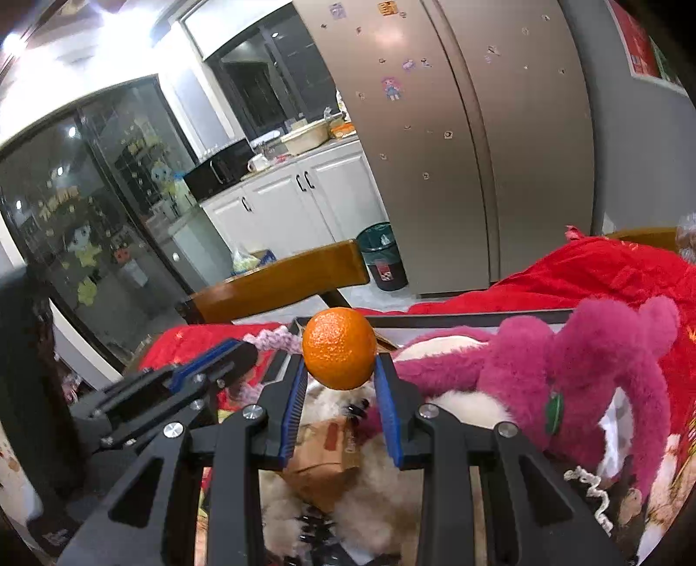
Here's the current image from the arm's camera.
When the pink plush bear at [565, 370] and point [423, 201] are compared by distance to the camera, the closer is the pink plush bear at [565, 370].
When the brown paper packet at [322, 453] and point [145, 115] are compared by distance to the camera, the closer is the brown paper packet at [322, 453].
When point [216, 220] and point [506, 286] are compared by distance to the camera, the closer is point [506, 286].
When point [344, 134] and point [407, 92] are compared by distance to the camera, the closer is point [407, 92].
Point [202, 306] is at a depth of 53 cm.
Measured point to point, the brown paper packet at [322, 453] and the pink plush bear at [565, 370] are 11 cm apart.
